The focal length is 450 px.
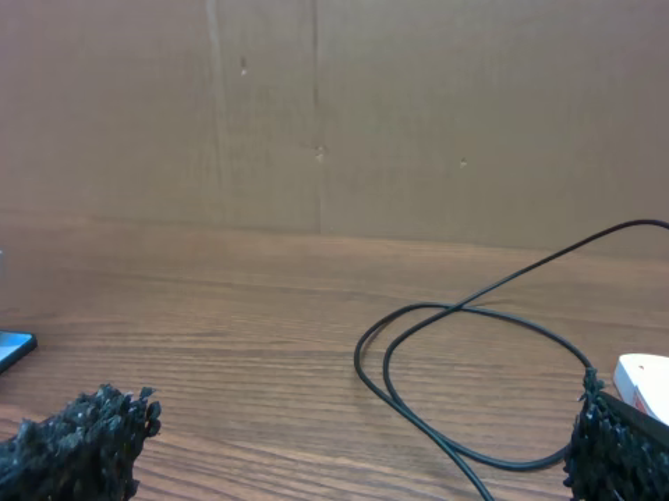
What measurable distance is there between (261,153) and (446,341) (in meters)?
0.37

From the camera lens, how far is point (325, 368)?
15.43 inches

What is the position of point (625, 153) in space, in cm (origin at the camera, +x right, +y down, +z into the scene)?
(34.8, -11.6, 51.8)

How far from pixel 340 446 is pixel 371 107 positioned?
409 millimetres

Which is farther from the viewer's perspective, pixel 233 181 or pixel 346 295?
pixel 233 181

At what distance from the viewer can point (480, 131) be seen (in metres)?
0.55

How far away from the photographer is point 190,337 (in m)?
0.44

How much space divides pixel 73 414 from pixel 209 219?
0.63 meters

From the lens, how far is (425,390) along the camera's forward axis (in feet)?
1.18

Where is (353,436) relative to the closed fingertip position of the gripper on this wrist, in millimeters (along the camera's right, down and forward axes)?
(8, 99, 228)

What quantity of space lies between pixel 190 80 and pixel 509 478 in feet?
1.92

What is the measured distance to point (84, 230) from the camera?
692 mm

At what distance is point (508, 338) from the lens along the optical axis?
1.371 feet

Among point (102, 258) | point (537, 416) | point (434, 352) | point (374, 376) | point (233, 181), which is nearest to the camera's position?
point (537, 416)

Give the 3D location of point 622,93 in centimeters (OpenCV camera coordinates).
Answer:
(33.0, -18.0, 49.5)

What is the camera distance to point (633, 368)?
0.33 m

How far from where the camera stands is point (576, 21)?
48.0cm

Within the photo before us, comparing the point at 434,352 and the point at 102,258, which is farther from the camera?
the point at 102,258

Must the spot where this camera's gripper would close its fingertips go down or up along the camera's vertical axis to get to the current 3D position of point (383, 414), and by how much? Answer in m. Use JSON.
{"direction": "down", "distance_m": 0.090}

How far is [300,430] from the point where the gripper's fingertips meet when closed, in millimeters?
255

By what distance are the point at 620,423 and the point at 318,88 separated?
557mm

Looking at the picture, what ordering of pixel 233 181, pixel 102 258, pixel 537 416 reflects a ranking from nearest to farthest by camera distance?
pixel 537 416 < pixel 102 258 < pixel 233 181

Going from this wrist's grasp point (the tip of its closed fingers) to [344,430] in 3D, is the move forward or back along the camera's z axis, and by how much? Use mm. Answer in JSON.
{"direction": "forward", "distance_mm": 233}

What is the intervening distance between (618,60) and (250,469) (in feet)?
1.80

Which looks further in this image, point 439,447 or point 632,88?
point 632,88

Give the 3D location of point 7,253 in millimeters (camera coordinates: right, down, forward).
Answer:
(-433, 5, 621)

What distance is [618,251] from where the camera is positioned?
56.4cm
